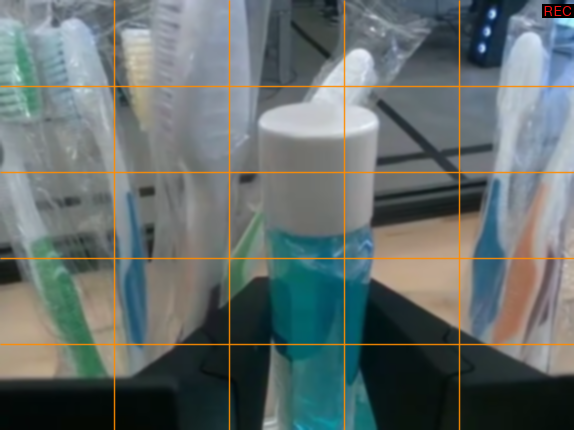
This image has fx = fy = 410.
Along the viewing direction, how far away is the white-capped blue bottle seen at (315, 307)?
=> 7.9 centimeters
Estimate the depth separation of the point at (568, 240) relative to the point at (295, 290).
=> 6.0 centimeters
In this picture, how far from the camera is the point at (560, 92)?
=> 13.0 centimeters
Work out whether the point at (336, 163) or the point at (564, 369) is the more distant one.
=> the point at (564, 369)
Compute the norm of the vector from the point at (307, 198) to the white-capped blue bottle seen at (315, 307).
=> 2.2 centimeters
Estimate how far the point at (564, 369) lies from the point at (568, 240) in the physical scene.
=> 12.5 centimeters
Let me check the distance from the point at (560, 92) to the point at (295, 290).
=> 11.2 centimeters
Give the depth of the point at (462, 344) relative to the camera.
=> 6.8 centimeters
